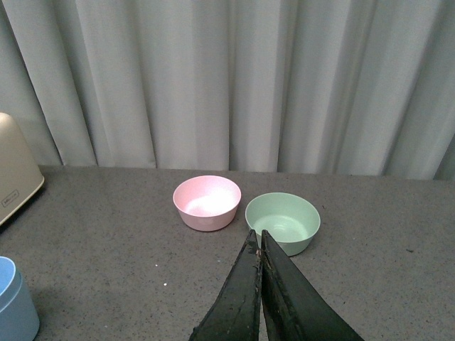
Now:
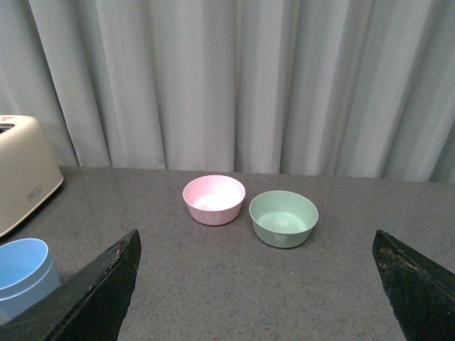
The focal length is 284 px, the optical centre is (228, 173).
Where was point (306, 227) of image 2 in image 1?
[308, 234]
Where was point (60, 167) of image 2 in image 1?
[41, 167]
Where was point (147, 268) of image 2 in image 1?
[134, 282]
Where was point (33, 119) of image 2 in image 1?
[6, 117]
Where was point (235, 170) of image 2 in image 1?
[230, 168]
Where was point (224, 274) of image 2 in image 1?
[218, 288]
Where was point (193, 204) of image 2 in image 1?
[184, 208]
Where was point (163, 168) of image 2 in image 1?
[153, 166]
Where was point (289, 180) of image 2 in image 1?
[287, 179]
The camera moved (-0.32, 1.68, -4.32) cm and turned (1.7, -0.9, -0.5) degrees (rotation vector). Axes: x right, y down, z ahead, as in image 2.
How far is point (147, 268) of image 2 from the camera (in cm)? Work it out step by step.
Same point in image 1: (134, 282)
Lens distortion: small
Corrected for the turn = (134, 282) rotated by (-1.7, 0.9, 0.5) degrees = (137, 290)
Disparity in y = 290 − 268 = 22 px
Pixels from centre = 290 − 173 = 117 px
Depth = (focal length × move down − pixels from centre × move ahead) ÷ disparity = (284 × 1.68 − 117 × (-4.32)) ÷ 22 = (477.12 − (-505.44)) ÷ 22 = 982.56 ÷ 22 = 44.7 cm
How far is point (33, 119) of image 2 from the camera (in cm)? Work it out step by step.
Same point in image 1: (6, 117)
Lens distortion: small
Corrected for the turn = (6, 117) rotated by (-1.7, 0.9, 0.5) degrees = (15, 124)
Disparity in x = 15 − 33 = -18 px
Pixels from centre = 15 − 228 = -213 px
Depth = (focal length × move right − pixels from centre × move ahead) ÷ disparity = (284 × (-0.32) − (-213) × (-4.32)) ÷ (-18) = (-90.88 − 920.16) ÷ (-18) = -1011.04 ÷ (-18) = 56.2 cm
